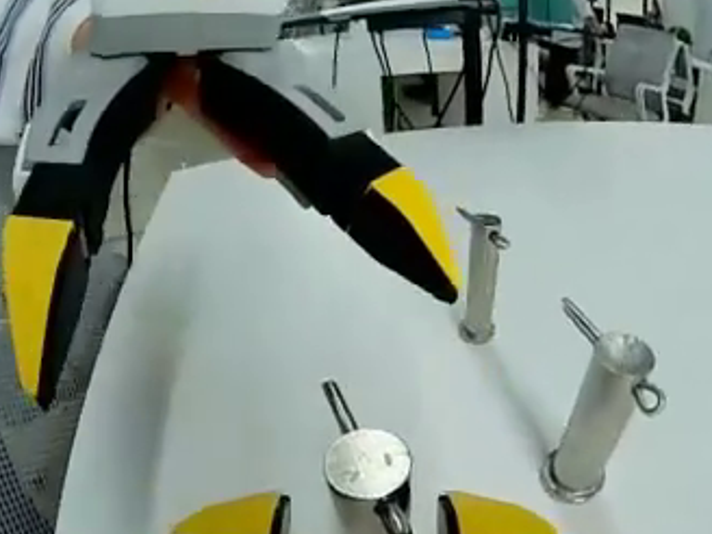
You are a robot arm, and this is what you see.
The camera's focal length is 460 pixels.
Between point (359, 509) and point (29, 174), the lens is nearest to point (359, 509).
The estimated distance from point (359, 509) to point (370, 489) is 7 millimeters.
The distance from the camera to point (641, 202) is 351 millimeters.
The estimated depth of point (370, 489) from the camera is 87 millimeters.
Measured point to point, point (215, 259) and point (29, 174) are 206 millimeters apart.
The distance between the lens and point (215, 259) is 313 millimeters.
